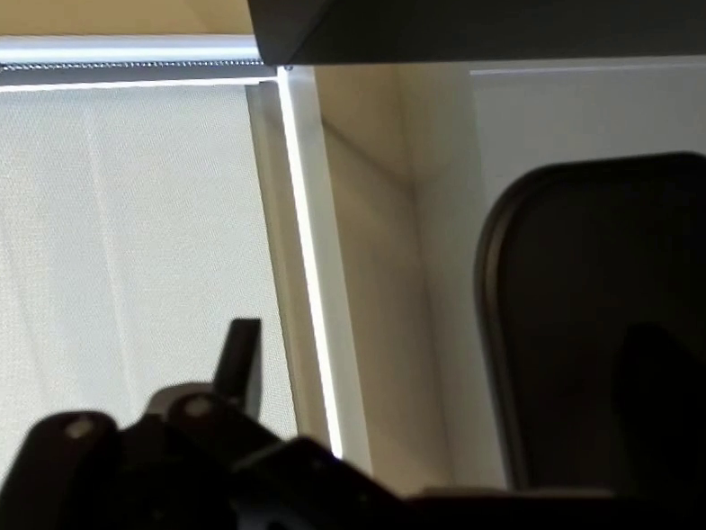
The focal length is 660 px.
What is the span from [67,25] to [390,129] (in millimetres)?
345

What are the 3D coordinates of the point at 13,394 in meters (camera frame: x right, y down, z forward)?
(-0.345, 0.132, 0.650)

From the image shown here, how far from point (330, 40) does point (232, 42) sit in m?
0.497

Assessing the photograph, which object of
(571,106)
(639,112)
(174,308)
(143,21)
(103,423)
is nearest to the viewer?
(103,423)

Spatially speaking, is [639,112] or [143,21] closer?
[639,112]

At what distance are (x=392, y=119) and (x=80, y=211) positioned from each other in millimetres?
352

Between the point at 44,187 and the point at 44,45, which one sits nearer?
the point at 44,45

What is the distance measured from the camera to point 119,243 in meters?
0.695

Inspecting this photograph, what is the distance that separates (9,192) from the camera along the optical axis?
0.650 metres

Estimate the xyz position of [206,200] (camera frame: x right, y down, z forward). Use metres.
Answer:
(-0.166, -0.073, 0.736)

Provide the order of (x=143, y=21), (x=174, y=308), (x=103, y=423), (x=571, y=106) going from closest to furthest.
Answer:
(x=103, y=423)
(x=571, y=106)
(x=143, y=21)
(x=174, y=308)

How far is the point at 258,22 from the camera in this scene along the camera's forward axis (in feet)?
0.807

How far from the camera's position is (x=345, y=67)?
2.349 ft

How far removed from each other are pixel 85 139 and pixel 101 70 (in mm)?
72

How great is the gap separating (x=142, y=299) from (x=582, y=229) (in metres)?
0.590

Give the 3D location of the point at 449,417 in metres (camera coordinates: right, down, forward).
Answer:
(0.111, 0.179, 0.775)

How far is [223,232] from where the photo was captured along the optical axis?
0.744 m

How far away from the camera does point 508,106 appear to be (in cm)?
61.7

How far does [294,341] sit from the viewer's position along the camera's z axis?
0.777 m

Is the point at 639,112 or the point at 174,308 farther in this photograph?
the point at 174,308

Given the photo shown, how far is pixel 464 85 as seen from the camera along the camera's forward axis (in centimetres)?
66.1

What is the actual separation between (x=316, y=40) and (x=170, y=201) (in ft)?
1.725

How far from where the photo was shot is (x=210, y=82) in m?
0.728
